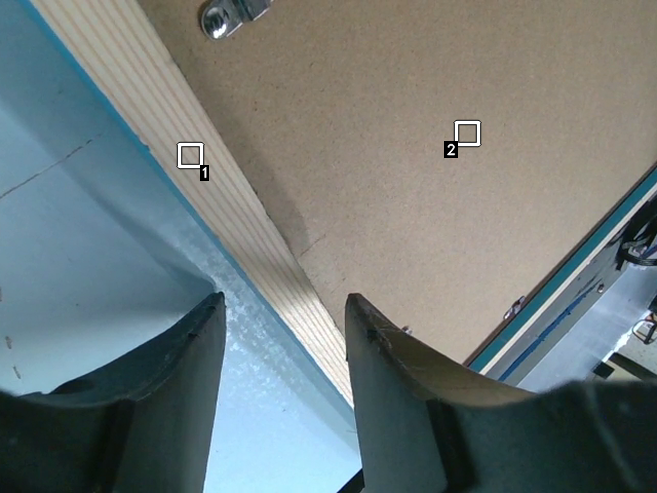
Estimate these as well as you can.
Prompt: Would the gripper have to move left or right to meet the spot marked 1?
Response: Left.

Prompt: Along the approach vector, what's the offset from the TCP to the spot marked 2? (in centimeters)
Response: 7.8 centimetres.

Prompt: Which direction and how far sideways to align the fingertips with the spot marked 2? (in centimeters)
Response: Right: 7.9 centimetres.

